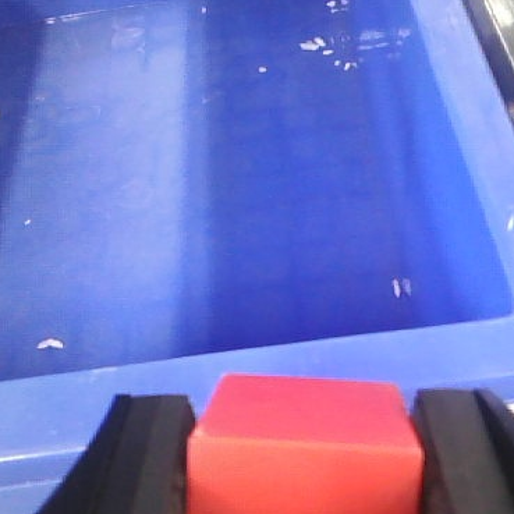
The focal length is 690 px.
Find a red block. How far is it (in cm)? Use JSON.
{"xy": [305, 467], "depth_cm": 9.6}
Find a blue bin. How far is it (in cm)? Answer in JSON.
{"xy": [159, 165], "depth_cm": 46.1}
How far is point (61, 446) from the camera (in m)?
0.168
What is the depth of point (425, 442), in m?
0.101
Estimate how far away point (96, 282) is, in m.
0.407
